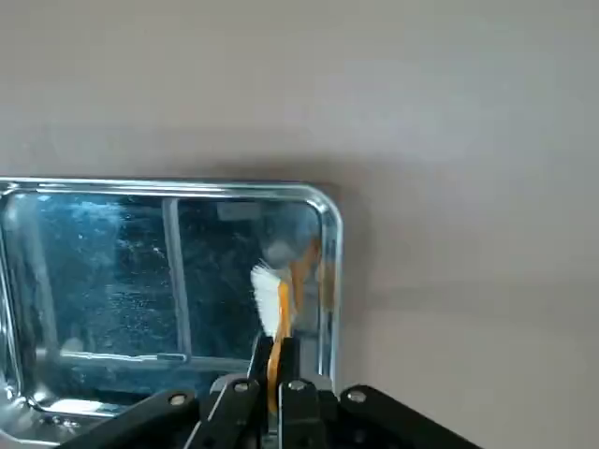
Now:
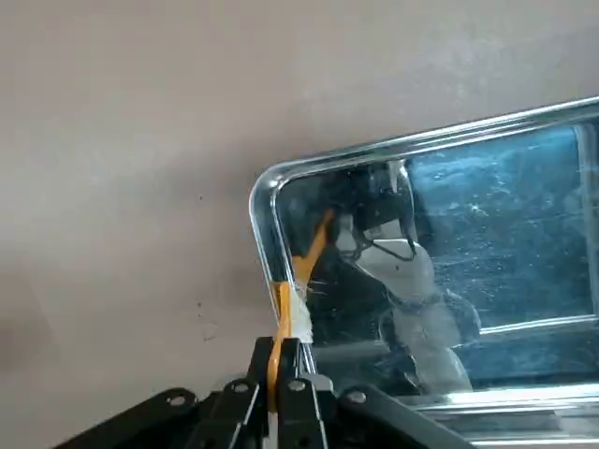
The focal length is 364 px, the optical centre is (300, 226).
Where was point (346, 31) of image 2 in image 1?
[70, 80]
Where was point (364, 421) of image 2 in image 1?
on the gripper
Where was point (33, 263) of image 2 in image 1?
out of view
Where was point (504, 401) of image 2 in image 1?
hidden
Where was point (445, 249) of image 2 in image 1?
[131, 279]
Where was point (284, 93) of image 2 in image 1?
[16, 116]
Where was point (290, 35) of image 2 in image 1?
[24, 70]
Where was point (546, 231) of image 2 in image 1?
[207, 281]
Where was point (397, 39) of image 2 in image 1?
[108, 98]
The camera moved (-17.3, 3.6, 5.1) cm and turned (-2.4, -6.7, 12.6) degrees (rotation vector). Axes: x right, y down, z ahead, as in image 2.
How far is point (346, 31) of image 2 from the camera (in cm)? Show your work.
In image 1: (70, 80)
Lens distortion: small
Without the rotation = (70, 80) rotated by (2.4, 6.7, -12.6) degrees = (97, 119)
Disparity in x = 97 − 346 = -249 px
Pixels from centre = 97 − 300 = -203 px
Depth = (focal length × move right − pixels from centre × move ahead) ÷ disparity = (364 × (-17.3) − (-203) × 5.1) ÷ (-249) = (-6297.2 − (-1035.3)) ÷ (-249) = -5261.9 ÷ (-249) = 21.1 cm
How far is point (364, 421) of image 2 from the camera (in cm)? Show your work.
In image 1: it moves with the camera, so can't triangulate
Depth ≈ 9.3 cm
